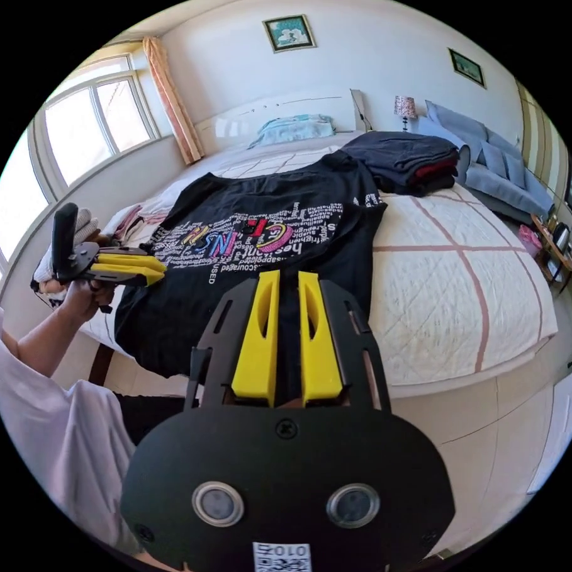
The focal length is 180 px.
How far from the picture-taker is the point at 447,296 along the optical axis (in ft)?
0.526

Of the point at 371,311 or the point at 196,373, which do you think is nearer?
the point at 196,373

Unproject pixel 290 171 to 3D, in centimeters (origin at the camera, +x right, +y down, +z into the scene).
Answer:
(1.3, -39.5, 54.0)

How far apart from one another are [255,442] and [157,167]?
2.147 meters

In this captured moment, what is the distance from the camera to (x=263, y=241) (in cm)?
29.1

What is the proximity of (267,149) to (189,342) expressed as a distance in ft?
4.628

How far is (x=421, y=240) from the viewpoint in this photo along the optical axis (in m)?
0.220

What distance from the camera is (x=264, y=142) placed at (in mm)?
1329

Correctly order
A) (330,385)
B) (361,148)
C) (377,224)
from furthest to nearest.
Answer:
(361,148), (377,224), (330,385)

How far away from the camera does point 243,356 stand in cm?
6.8

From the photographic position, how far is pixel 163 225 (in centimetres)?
44.6

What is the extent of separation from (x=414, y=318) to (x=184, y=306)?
317 millimetres

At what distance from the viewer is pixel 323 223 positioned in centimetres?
28.1

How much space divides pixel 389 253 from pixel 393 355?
0.450ft

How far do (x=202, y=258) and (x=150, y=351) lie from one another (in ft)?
0.644

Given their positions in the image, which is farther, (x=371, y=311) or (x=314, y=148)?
(x=314, y=148)

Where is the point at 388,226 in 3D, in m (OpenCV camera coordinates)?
(0.169, -0.101, 0.256)

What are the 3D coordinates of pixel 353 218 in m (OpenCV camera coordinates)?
(0.096, -0.099, 0.234)

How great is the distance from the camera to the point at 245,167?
30.58 inches

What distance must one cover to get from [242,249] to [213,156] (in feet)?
6.640

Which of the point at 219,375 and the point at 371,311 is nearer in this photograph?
the point at 219,375

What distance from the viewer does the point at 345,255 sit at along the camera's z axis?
0.219 meters

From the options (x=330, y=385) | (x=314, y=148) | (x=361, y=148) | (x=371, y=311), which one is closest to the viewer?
(x=330, y=385)
